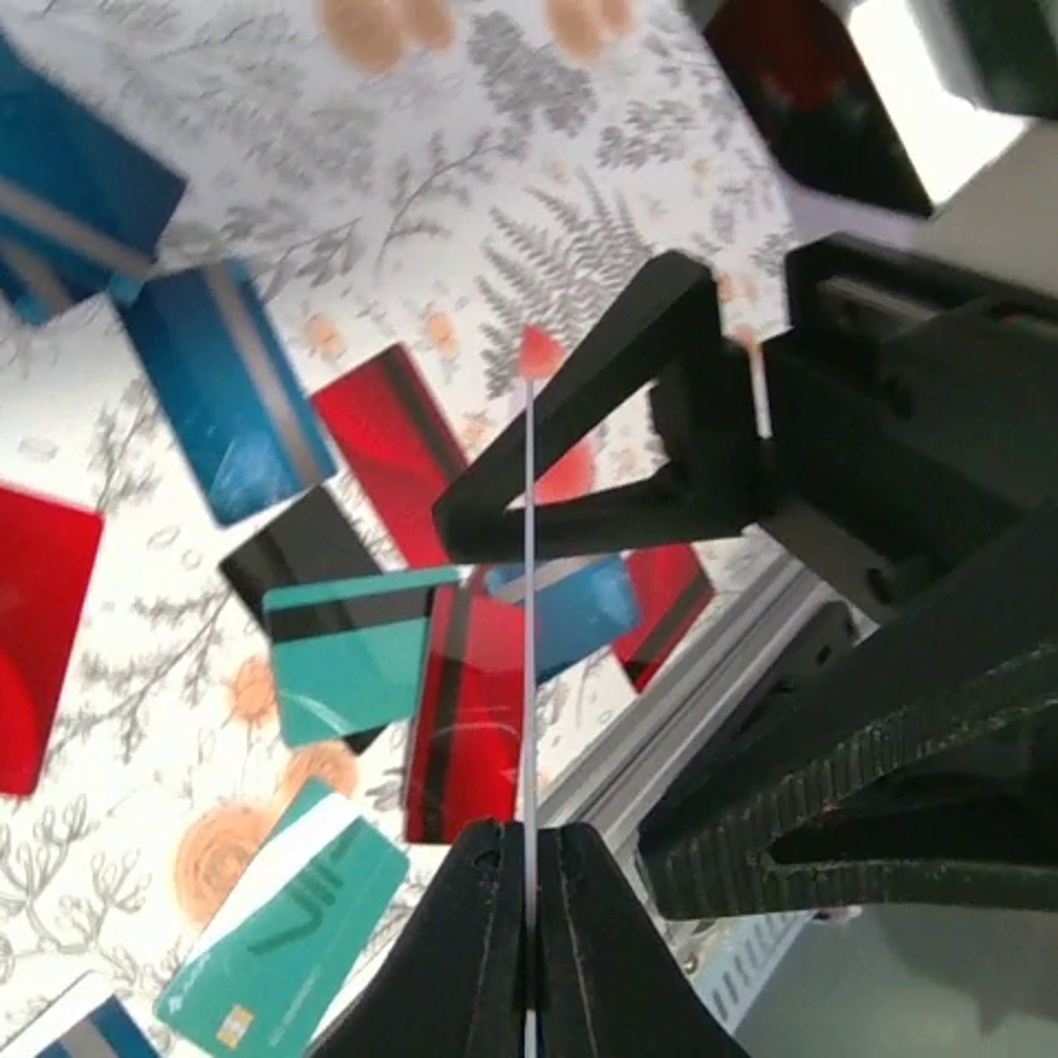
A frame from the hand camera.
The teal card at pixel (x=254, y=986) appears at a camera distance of 30 cm.
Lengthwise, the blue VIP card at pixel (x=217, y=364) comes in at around 8 cm.
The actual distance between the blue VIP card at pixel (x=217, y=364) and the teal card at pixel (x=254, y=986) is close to 20 cm.
